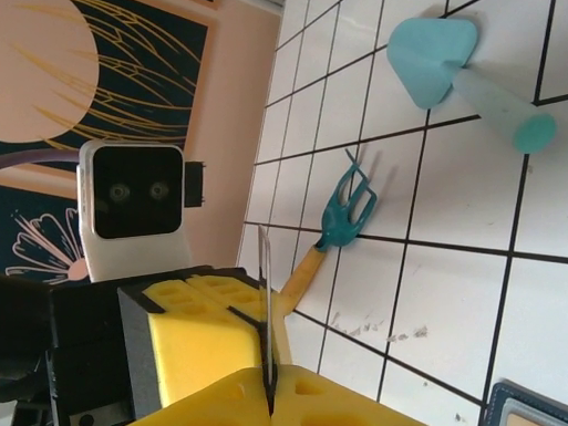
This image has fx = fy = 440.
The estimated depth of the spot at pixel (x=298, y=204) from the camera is 578 mm.
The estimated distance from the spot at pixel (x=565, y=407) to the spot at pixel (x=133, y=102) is 712 mm.
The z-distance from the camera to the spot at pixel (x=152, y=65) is 753 mm.
